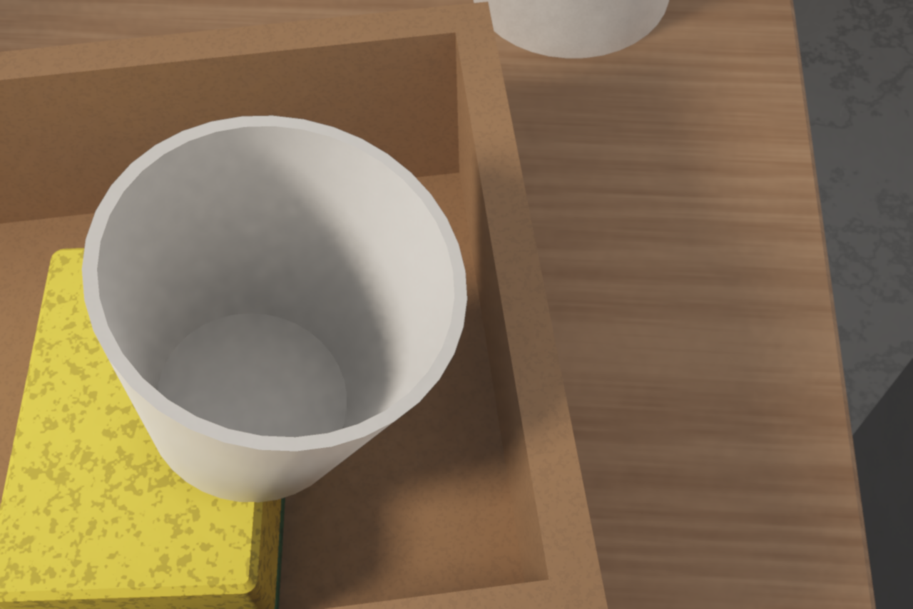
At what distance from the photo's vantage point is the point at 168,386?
29.2 centimetres

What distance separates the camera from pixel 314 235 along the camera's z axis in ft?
0.919

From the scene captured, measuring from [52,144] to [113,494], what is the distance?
0.426 feet

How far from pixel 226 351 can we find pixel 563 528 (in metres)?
0.115

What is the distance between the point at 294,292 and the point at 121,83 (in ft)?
0.309

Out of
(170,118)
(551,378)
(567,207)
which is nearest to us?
(551,378)

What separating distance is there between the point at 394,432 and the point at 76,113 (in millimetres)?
147

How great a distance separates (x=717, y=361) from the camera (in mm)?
351

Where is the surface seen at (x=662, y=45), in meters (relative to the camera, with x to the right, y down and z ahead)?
(0.085, -0.107, 0.425)

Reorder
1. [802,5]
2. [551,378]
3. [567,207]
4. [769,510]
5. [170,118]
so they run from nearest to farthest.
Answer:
[551,378] → [769,510] → [170,118] → [567,207] → [802,5]

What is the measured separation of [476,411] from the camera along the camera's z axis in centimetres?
34.0

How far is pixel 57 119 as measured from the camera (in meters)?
0.340

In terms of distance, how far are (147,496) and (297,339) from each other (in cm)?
6.1

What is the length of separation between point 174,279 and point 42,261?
12.4 centimetres

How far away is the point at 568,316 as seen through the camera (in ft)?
1.185

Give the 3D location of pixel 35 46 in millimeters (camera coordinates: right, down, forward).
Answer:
(-176, -108, 432)

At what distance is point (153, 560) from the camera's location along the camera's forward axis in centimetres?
27.9

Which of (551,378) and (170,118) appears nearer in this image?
(551,378)

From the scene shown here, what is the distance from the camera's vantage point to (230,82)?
0.335 m

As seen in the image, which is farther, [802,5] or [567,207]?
[802,5]

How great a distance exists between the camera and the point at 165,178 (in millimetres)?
245

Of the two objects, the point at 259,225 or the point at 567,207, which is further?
the point at 567,207

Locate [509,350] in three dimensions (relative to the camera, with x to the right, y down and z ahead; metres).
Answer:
(0.014, 0.012, 0.270)
